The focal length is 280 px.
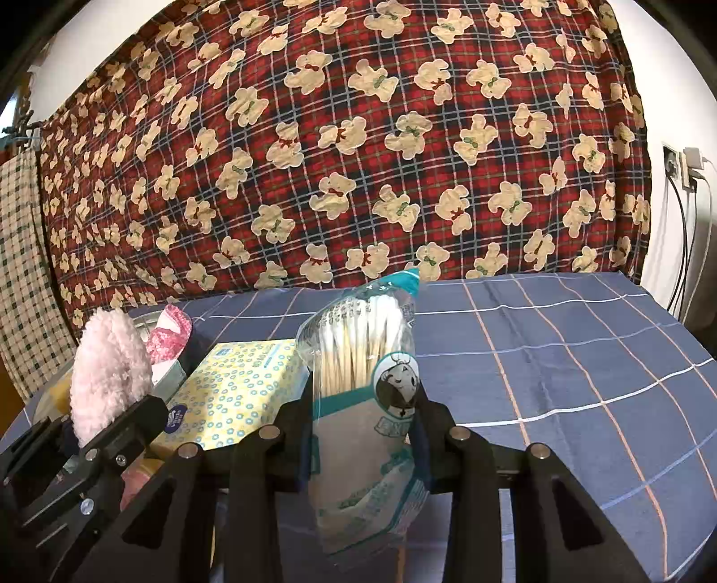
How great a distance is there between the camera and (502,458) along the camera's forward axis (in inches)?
2.67

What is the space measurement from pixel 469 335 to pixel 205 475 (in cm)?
28.3

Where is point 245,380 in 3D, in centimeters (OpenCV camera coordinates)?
(-8.3, 5.1, 17.9)

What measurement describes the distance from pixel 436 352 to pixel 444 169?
27.1cm

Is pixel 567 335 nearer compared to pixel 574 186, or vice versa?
pixel 567 335

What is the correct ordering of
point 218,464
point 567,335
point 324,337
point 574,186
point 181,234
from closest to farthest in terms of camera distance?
1. point 218,464
2. point 324,337
3. point 567,335
4. point 574,186
5. point 181,234

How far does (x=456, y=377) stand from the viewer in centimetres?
23.3

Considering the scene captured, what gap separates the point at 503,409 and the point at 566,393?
6.5cm

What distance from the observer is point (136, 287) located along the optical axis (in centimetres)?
53.5

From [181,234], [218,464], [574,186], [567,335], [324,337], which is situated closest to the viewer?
[218,464]

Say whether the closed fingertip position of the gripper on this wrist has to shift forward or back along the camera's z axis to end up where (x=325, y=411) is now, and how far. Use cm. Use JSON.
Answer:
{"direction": "back", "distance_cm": 4.1}

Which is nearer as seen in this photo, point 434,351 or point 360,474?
point 360,474

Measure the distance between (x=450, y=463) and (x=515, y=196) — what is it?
16.63 inches

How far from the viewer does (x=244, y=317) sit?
405mm

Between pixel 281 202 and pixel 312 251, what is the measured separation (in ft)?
0.312

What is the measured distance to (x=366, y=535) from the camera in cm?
7.5

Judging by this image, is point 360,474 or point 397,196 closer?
point 360,474

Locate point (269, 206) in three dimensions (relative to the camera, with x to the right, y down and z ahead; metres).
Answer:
(-0.146, -0.162, 0.398)

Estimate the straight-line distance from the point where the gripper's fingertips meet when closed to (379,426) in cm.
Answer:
4.6

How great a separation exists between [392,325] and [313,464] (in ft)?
0.188

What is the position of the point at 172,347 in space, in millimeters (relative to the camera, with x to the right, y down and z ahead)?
(-209, 42, 251)

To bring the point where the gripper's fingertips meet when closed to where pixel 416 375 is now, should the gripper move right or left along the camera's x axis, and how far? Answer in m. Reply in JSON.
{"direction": "right", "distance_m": 0.019}

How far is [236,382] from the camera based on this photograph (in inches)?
7.00

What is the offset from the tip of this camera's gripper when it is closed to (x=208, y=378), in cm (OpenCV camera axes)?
(-12.1, 1.8, 5.6)

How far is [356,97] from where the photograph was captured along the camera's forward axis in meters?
0.309

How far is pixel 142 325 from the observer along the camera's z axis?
0.311 meters

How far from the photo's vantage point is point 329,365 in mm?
101
